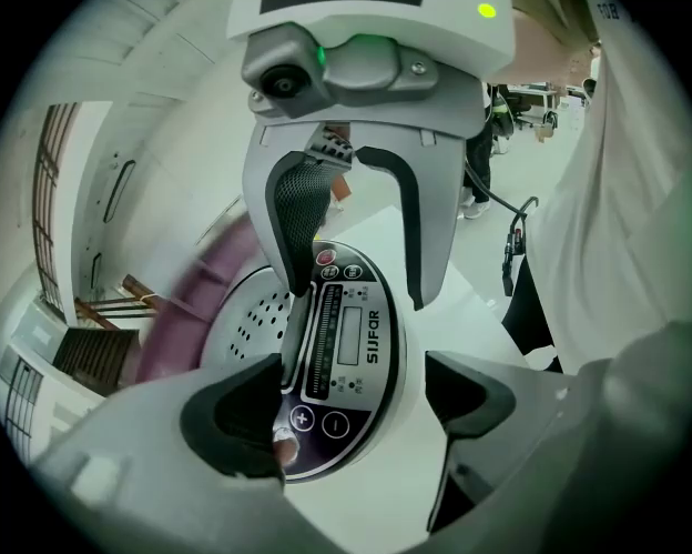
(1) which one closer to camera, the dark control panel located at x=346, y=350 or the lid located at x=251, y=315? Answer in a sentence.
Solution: Comparing the dark control panel located at x=346, y=350 with the lid located at x=251, y=315, the nearer to the camera is the dark control panel.
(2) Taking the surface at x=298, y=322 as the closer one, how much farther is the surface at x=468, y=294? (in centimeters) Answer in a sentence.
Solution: From the viewpoint, the surface at x=468, y=294 is farther than the surface at x=298, y=322 by approximately 14.7cm.
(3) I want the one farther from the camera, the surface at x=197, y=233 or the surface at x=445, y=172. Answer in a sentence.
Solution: In this photo, of the surface at x=197, y=233 and the surface at x=445, y=172, the more distant one is the surface at x=197, y=233.
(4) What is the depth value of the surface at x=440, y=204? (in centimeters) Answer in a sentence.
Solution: The camera is separated from the surface at x=440, y=204 by 8.0cm.
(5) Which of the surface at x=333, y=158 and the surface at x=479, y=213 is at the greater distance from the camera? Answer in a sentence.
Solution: Checking the surface at x=333, y=158 against the surface at x=479, y=213, the farther from the camera turns out to be the surface at x=479, y=213.
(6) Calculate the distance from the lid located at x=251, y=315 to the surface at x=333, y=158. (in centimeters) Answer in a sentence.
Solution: As the crow flies, the lid located at x=251, y=315 to the surface at x=333, y=158 is 28.8cm.
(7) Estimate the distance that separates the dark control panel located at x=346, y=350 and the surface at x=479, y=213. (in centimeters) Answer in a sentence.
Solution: distance from the dark control panel located at x=346, y=350 to the surface at x=479, y=213 is roughly 172.1cm
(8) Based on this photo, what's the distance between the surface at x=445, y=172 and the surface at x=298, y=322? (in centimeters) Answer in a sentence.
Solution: From the surface at x=445, y=172 to the surface at x=298, y=322 it is 13.3cm.
